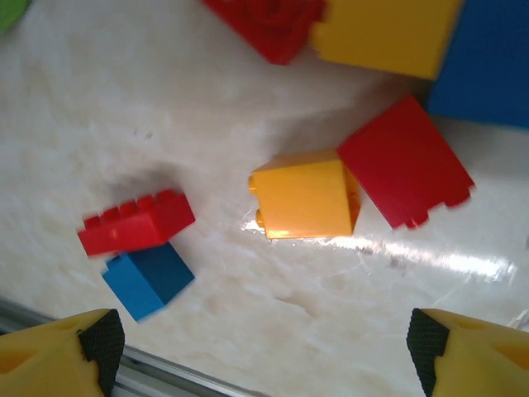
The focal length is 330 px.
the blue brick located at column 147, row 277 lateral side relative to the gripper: Left
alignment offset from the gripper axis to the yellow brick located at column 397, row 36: Right 4.2 centimeters, up 7.5 centimeters
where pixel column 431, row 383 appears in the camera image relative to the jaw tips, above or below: Below
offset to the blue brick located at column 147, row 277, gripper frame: Left 6.8 centimeters, down 4.8 centimeters, forward 8.0 centimeters
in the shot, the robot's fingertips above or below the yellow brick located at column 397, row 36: Below
